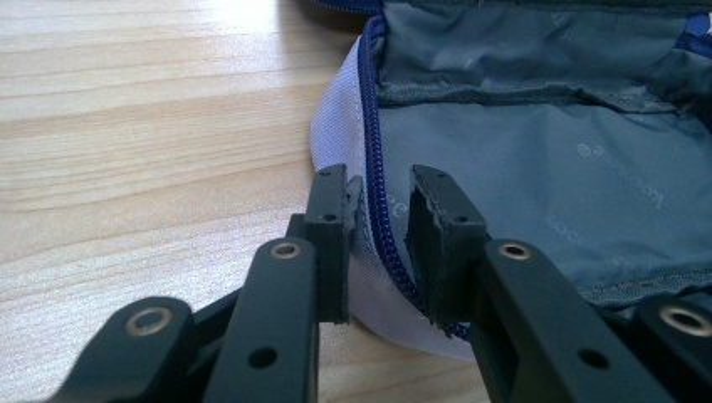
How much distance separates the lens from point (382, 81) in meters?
0.155

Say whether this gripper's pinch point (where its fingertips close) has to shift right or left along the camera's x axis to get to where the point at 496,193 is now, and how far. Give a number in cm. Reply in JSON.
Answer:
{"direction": "right", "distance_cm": 5.0}

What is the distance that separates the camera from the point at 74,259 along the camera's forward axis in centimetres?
10.6

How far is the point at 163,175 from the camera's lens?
122mm

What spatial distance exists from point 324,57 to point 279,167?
0.060 metres

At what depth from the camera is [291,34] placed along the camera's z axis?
0.163m

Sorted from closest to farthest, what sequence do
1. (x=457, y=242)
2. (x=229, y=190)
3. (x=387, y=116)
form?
(x=457, y=242)
(x=229, y=190)
(x=387, y=116)

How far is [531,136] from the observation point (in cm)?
16.2

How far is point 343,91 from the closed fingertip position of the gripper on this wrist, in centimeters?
3.2

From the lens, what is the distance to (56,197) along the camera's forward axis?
0.368ft

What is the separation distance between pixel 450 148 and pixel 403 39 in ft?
0.160

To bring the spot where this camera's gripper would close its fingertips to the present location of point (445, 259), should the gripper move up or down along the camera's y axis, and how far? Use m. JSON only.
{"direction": "down", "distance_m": 0.017}

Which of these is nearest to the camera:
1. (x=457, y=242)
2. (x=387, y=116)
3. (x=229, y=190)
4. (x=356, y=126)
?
(x=457, y=242)

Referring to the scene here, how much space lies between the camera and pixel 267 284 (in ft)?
0.205

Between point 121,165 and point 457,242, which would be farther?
point 121,165

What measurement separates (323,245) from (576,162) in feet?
0.448

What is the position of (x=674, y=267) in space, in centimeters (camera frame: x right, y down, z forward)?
(12.2, 2.5, 13.9)

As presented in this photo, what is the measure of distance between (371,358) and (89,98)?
0.434ft

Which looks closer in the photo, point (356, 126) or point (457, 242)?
point (457, 242)

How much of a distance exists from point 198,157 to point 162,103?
2.7 centimetres

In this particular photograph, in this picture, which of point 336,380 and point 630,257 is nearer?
point 336,380

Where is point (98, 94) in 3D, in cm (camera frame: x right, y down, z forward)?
(-9.3, -3.9, 13.0)

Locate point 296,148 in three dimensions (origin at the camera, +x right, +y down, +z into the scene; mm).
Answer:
(-23, -20, 138)

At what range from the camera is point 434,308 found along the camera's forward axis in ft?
0.271

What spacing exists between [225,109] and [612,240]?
162mm

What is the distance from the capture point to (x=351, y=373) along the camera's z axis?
10.9 cm

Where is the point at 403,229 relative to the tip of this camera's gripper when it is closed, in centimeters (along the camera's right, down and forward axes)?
(1.1, 1.4, 1.3)
